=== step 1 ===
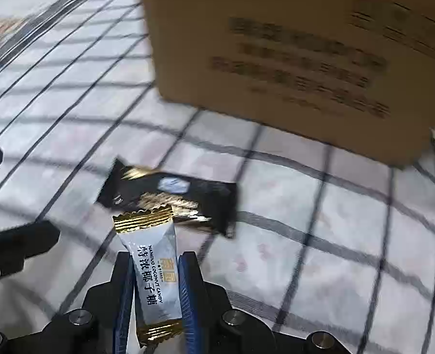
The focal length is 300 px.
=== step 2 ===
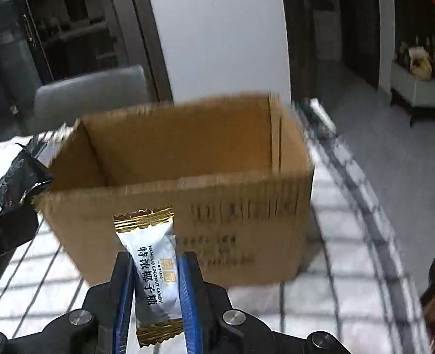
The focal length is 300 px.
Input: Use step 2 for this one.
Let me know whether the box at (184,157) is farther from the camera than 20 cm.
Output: Yes
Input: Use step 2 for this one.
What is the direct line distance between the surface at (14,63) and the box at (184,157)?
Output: 166.0 cm
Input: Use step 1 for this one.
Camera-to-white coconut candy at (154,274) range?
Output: About 11.4 cm.
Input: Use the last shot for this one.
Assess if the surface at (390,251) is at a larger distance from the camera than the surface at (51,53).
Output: No
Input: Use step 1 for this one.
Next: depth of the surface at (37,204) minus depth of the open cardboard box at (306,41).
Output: Close to 3.2 cm.
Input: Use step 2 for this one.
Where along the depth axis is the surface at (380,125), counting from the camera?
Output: Its depth is about 194.1 cm.
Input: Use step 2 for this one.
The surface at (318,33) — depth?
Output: Its depth is about 301.6 cm.
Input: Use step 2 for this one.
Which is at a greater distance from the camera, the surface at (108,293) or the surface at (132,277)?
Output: It would be the surface at (132,277).
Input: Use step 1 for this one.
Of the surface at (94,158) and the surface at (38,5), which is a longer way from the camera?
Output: That would be the surface at (38,5).
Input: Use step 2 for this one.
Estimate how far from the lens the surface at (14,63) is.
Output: The depth is 137.8 cm.
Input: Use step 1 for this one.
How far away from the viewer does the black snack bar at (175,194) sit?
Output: 20.5 cm.
